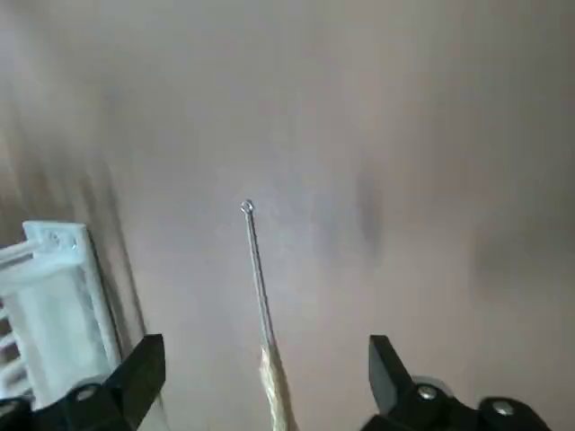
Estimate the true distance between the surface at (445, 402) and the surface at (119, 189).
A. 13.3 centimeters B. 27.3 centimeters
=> B. 27.3 centimeters
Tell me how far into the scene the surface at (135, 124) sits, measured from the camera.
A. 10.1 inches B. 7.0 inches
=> A. 10.1 inches
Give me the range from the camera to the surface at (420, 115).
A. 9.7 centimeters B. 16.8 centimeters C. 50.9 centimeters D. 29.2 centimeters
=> B. 16.8 centimeters
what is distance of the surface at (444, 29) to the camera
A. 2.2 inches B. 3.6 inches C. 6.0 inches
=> C. 6.0 inches
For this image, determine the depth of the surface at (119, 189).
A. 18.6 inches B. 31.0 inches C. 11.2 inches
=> C. 11.2 inches
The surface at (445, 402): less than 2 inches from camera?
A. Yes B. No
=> B. No
